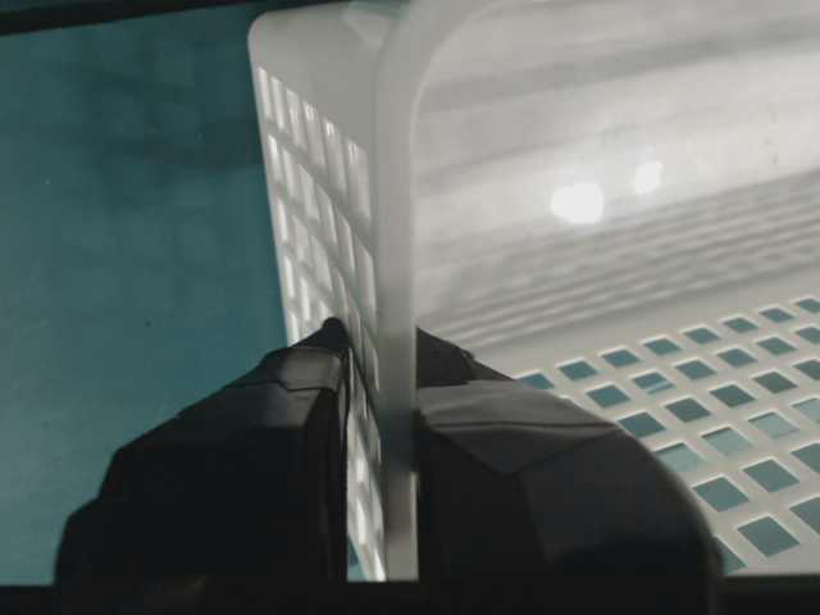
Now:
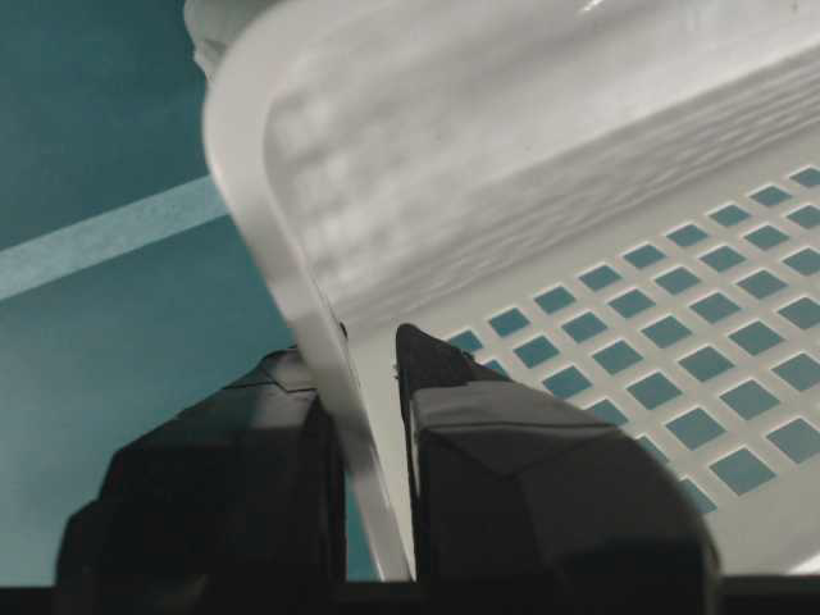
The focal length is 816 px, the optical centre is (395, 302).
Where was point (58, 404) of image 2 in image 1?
out of view
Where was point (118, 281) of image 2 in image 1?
out of view
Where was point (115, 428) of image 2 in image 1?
out of view
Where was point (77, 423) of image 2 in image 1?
out of view
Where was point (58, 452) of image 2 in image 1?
out of view
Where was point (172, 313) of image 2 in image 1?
out of view
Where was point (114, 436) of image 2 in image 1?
out of view
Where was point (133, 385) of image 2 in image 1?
out of view
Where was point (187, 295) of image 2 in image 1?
out of view
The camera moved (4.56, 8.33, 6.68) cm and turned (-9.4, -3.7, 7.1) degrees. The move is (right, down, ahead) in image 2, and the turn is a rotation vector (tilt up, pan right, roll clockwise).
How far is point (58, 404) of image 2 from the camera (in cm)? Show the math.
Match in image 1: out of view, so can't triangulate
Depth ≈ 23.1 cm
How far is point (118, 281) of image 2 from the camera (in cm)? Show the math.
Match in image 1: out of view, so can't triangulate
Depth ≈ 22.2 cm
